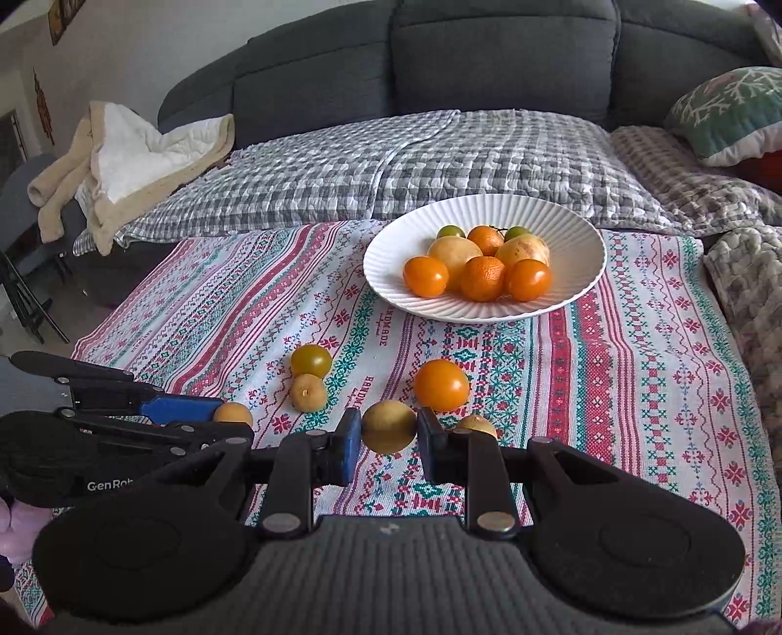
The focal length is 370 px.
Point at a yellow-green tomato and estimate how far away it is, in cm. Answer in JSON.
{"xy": [312, 360], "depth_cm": 26.8}
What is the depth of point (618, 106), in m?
0.588
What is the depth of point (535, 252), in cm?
26.7
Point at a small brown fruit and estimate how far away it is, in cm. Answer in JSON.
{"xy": [308, 392], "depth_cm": 24.6}
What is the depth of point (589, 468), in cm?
7.3
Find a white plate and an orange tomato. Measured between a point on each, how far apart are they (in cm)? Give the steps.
White plate: pixel (577, 235), depth ≈ 29.4 cm
Orange tomato: pixel (441, 385), depth ≈ 22.3 cm
Gap in the image plane ≈ 18.6 cm
Depth gap = 29.4 − 22.3 = 7.1 cm
Total distance = √(gap in the image plane² + depth gap²) = √(18.6² + 7.1²) = 19.9 cm
